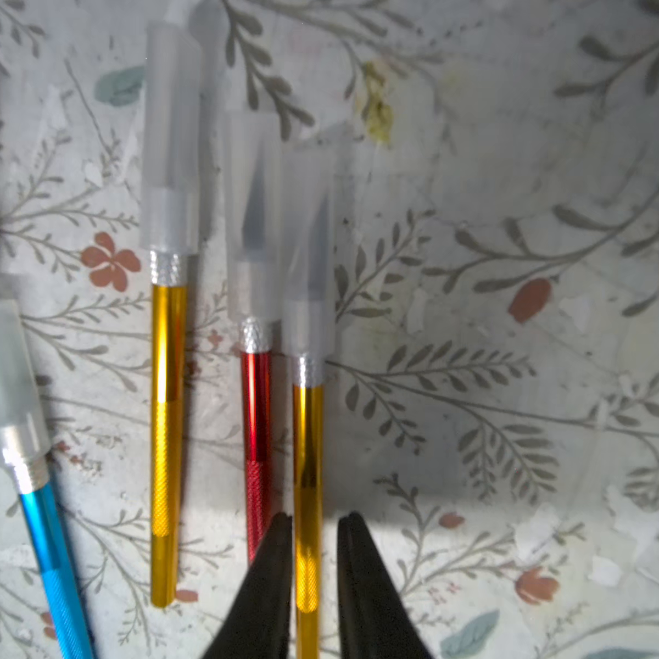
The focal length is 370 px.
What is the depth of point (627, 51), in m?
0.072
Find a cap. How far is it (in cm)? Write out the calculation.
Location: (167, 190)
Opposite edges: (144, 137), (198, 138)
Span in the image = sqrt((198 - 144)^2 + (138 - 137)^2) = 54 px
True span: about 1.1 cm
Distance = focal length * true span / span in the image = 370 * 1.1 / 54 = 7.5 cm
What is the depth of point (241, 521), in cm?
10.9
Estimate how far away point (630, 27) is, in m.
0.071
